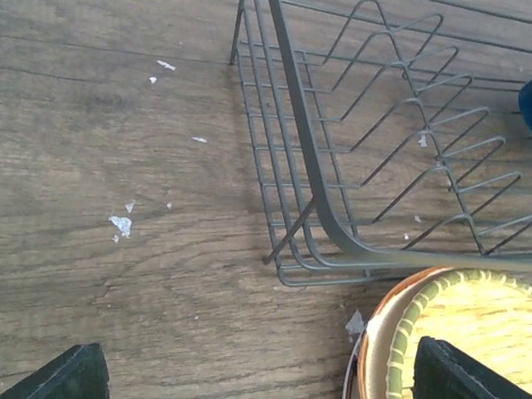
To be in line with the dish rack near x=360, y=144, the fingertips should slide 9 cm to the right.
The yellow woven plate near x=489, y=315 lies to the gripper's right.
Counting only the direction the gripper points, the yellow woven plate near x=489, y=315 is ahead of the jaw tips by 16 cm.
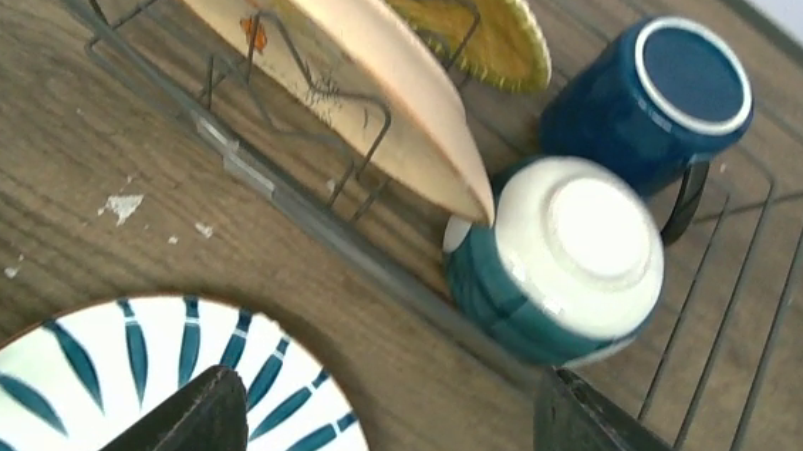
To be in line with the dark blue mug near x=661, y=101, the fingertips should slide 14 cm to the right.
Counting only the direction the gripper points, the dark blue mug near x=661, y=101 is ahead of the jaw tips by 20 cm.
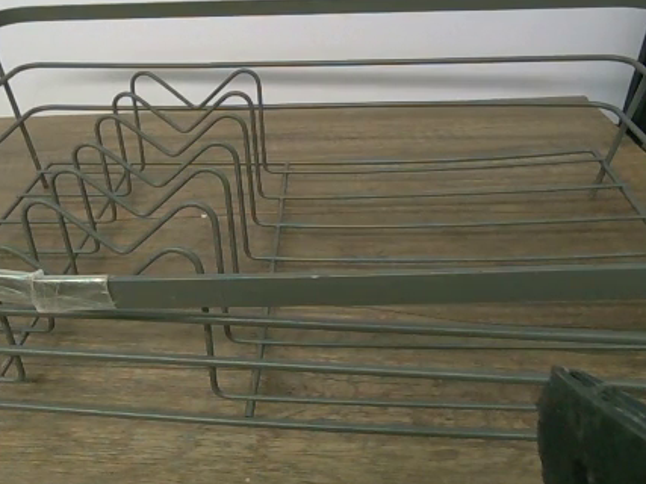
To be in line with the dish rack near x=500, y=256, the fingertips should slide 13 cm to the right.
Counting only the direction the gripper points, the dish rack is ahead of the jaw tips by 21 cm.
